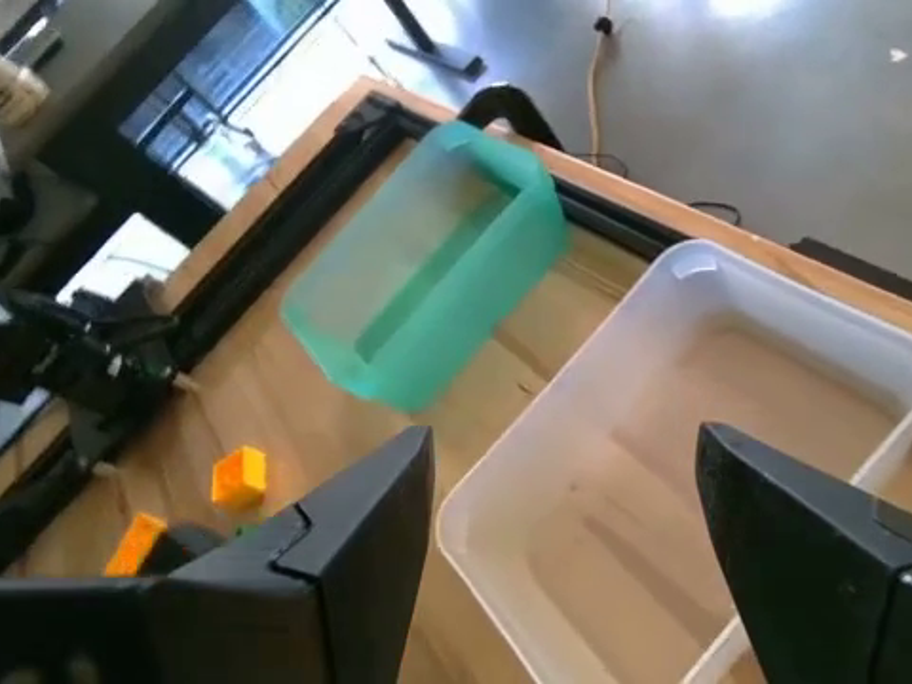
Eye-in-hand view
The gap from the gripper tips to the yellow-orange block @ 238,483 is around 39.0 cm.
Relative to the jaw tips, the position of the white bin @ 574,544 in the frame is lower.
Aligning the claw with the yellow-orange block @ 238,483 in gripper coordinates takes 20.5 cm left and 18.8 cm down.
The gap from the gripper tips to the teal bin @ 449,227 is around 39.8 cm.
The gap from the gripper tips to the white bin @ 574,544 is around 22.3 cm.
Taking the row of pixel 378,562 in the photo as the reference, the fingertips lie above it.
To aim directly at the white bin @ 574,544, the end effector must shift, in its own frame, down.
